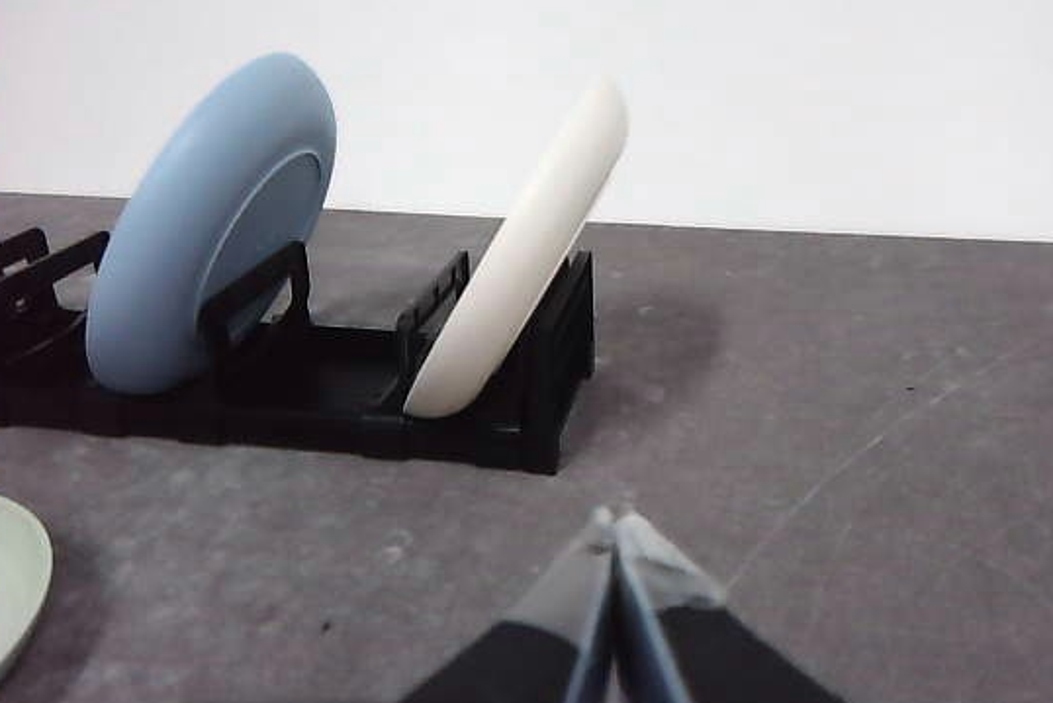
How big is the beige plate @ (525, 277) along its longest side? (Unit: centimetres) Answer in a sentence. Taking its longest dimension, the beige plate @ (525, 277) measures about 17.3 cm.
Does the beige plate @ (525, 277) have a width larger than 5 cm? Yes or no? No.
